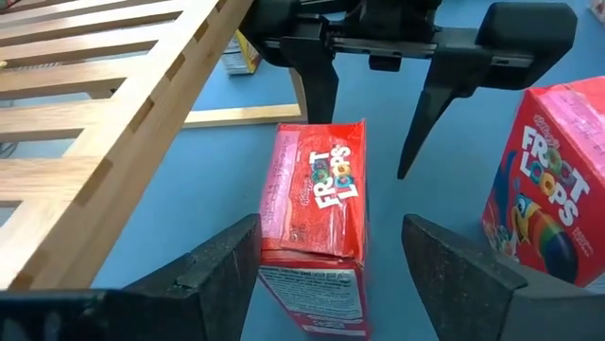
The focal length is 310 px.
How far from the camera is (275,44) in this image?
186 mm

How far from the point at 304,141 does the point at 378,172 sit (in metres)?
0.133

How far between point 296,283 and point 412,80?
0.258m

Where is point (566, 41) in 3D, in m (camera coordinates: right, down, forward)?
(0.120, -0.060, 0.139)

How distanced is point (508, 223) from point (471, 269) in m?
0.129

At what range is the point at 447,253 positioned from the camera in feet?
0.253

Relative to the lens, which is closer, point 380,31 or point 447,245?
point 447,245

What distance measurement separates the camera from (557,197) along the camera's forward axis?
0.129 meters

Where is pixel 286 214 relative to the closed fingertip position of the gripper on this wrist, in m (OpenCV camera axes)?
(-0.017, -0.004, 0.003)

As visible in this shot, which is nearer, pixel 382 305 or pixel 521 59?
pixel 521 59

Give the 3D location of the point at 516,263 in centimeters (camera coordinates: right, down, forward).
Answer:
(4.8, 2.1, 6.9)

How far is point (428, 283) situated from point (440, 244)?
0.049 feet

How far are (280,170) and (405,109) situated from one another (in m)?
0.200

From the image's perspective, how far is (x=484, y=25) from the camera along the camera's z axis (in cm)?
14.9

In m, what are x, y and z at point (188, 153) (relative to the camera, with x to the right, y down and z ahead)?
(-0.117, -0.019, 0.306)

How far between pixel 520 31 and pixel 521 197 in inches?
3.18

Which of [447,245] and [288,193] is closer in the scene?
[447,245]

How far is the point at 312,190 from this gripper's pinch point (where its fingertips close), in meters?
0.016

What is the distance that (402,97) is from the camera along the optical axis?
0.296m

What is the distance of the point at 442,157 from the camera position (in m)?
0.248

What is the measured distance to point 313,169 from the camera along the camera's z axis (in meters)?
0.123

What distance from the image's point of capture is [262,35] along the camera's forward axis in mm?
181

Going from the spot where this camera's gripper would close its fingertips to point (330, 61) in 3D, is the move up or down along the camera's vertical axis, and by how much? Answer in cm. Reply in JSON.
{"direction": "up", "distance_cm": 8.4}

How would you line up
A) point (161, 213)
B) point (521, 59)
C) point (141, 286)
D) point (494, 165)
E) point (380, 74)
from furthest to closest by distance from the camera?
point (380, 74) > point (161, 213) > point (494, 165) > point (521, 59) > point (141, 286)

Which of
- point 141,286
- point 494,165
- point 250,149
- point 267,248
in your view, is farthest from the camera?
point 250,149

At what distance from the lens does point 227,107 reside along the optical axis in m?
0.335

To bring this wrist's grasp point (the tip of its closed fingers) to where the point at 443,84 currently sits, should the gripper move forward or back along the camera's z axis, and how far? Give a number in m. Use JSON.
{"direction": "forward", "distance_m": 0.055}
